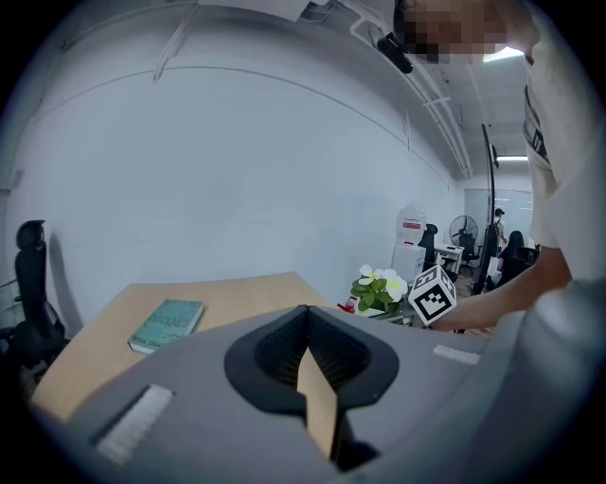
> Depth of the plant @ (381, 288) from the viewer? Use m.
About 0.243 meters
> which is deeper the surface at (346, 145) or the surface at (406, 212)
The surface at (406, 212)
> What depth does the camera see the surface at (355, 186) at? Use m.
About 1.077 meters
> Give me the depth of the surface at (299, 143). Use m.
About 0.821 meters
> If I drew a straight line from the plant @ (381, 288) to the surface at (309, 369), how long would it be? Use m.
About 0.259 meters
